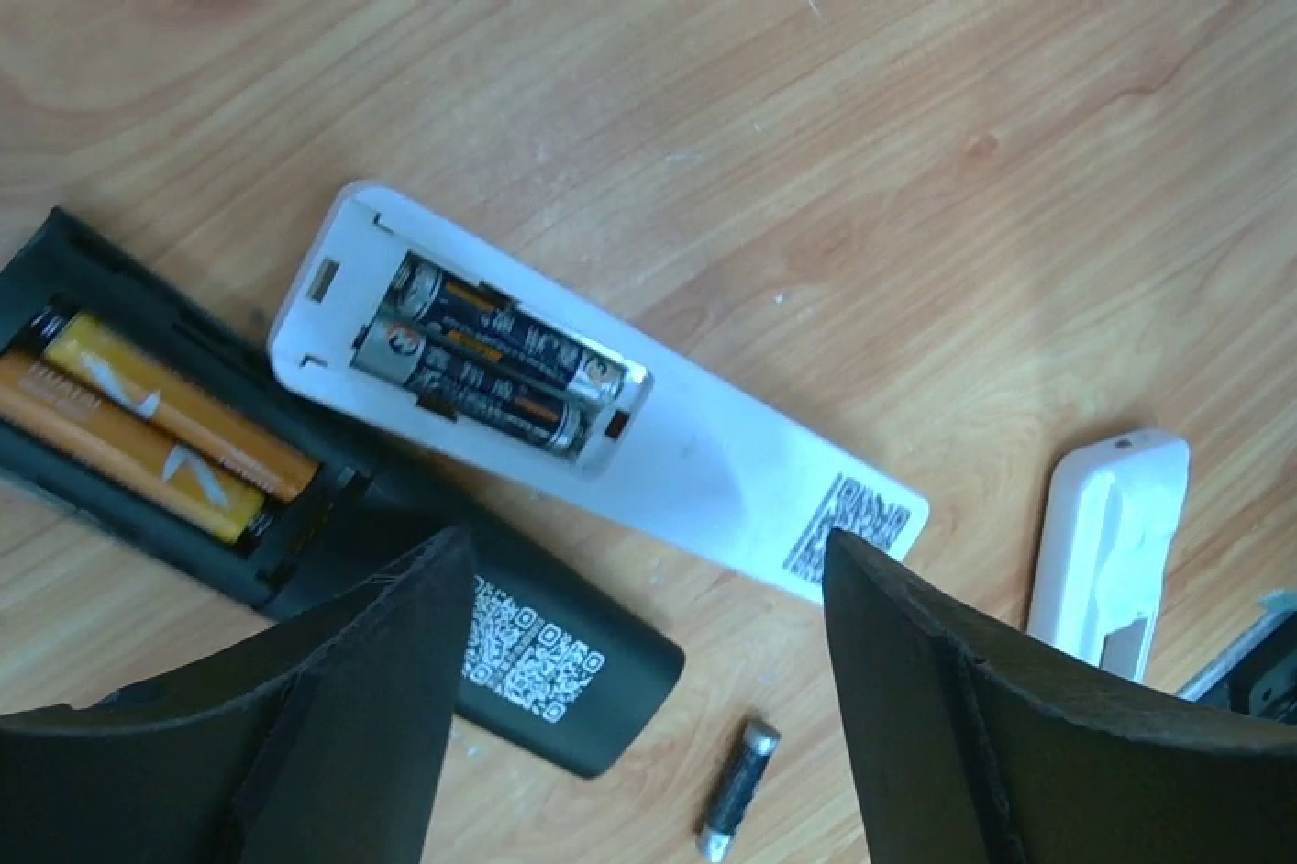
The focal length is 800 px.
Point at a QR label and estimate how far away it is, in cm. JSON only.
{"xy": [532, 664], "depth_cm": 16.9}
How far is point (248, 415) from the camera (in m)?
0.131
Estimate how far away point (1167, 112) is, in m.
0.212
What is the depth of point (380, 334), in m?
0.129
